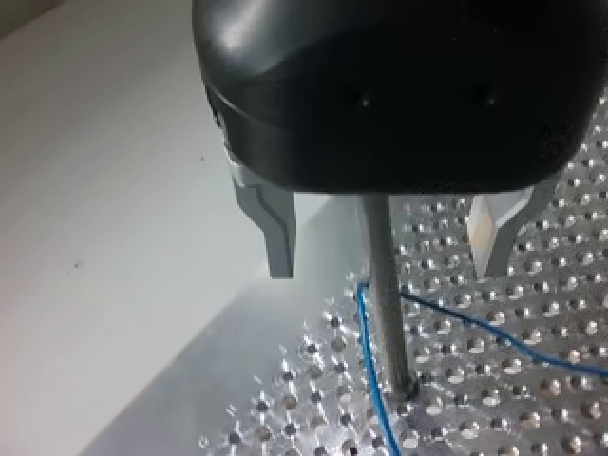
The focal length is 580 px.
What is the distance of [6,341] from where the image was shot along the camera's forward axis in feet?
4.202

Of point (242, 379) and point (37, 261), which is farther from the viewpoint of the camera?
point (37, 261)

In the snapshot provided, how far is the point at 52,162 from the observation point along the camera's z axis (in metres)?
1.668

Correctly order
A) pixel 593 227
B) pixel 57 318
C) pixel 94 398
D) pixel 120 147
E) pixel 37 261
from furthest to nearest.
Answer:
1. pixel 120 147
2. pixel 37 261
3. pixel 57 318
4. pixel 94 398
5. pixel 593 227

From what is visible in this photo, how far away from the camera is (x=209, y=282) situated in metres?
1.266

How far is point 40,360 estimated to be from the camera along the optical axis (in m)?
1.229

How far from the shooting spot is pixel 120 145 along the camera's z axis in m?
1.654

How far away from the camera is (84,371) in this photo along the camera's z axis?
118.8cm

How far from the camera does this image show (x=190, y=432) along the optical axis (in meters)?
0.297

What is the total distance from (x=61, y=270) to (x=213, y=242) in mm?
362

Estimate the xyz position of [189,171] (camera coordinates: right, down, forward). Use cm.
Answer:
(-29.6, -14.4, 152.1)

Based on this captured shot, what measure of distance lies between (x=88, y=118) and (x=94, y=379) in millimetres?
900

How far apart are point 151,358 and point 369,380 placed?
0.969 m

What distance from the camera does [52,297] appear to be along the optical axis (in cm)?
133.1

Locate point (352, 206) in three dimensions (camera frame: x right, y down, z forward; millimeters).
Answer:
(32, -14, 377)

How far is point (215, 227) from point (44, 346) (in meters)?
0.438

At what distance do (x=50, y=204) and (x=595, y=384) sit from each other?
1.510m

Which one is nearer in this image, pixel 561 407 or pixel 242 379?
pixel 561 407

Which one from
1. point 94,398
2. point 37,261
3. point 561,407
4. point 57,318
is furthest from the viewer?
point 37,261

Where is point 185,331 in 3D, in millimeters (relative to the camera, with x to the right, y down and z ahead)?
(-242, 212, 1195)

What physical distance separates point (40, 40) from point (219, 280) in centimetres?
142.0

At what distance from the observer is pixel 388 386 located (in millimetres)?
288

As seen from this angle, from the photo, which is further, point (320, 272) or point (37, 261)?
point (37, 261)
